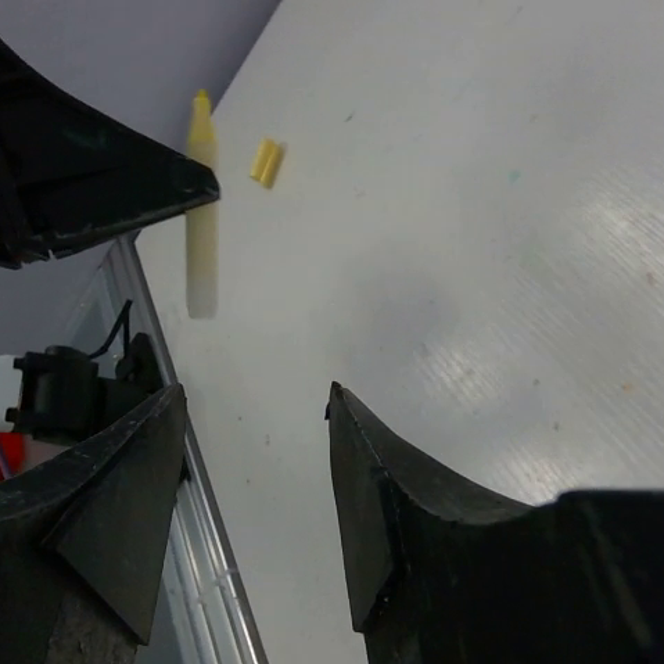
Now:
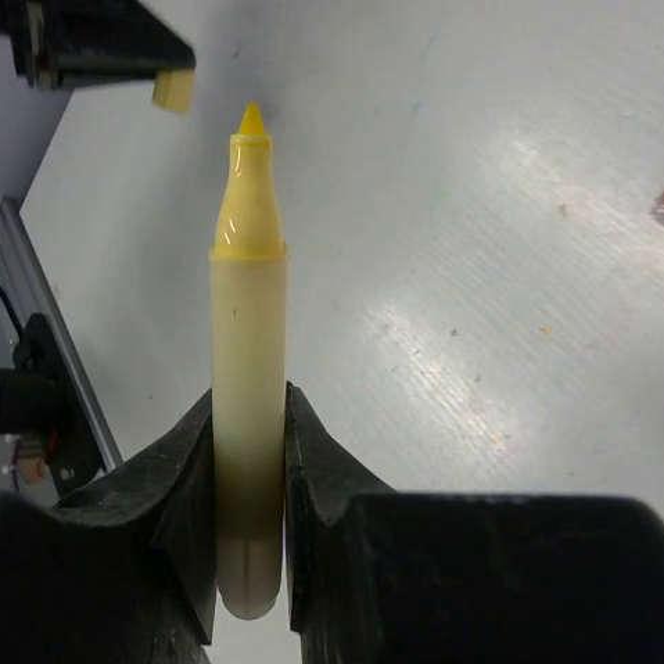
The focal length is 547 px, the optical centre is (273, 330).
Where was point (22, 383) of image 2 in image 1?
[123, 395]
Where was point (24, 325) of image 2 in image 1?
[130, 342]
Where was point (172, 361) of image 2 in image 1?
[264, 387]
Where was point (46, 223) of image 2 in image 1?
[158, 254]
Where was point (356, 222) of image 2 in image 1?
[450, 274]
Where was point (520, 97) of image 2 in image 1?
[614, 173]
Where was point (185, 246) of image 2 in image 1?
[286, 283]
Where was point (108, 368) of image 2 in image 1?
[203, 388]
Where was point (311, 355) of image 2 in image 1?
[396, 392]
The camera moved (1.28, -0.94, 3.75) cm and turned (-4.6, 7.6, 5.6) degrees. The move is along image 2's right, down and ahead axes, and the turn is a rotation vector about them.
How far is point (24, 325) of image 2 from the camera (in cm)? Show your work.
Match in image 1: (130, 342)
Lens distortion: small
Without the rotation = (130, 342) rotated by (4.6, -7.6, -5.6) degrees = (49, 316)
Shift in x = 49 - 24 = 25 px
Pixels from centre = 49 - 273 = -224 px
Depth = (focal length * move right - pixels from centre * move ahead) / shift = (547 * 1.28 - (-224) * 3.75) / 25 = (700.16 - (-840)) / 25 = 1540.16 / 25 = 61.6 cm
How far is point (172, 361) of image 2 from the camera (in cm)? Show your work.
Match in image 1: (264, 387)
Lens distortion: small
Without the rotation = (264, 387) rotated by (4.6, -7.6, -5.6) degrees = (195, 347)
Shift in x = 195 - 172 = 23 px
Pixels from centre = 195 - 273 = -78 px
Depth = (focal length * move right - pixels from centre * move ahead) / shift = (547 * 1.28 - (-78) * 3.75) / 23 = (700.16 - (-292.5)) / 23 = 992.66 / 23 = 43.2 cm
